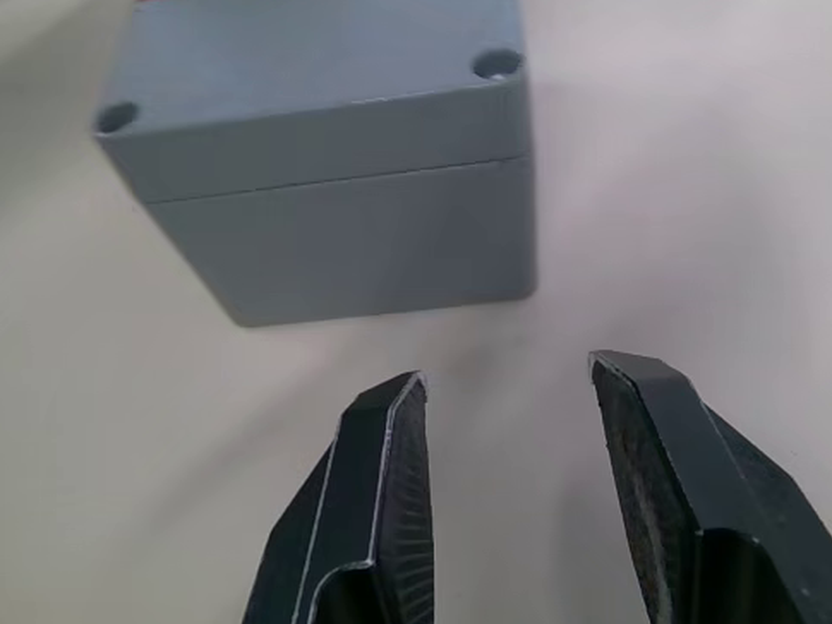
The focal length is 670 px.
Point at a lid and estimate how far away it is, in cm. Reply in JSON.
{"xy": [316, 33], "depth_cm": 11.2}
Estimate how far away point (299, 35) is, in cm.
11.2
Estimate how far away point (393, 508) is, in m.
0.071
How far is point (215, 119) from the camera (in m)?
0.104
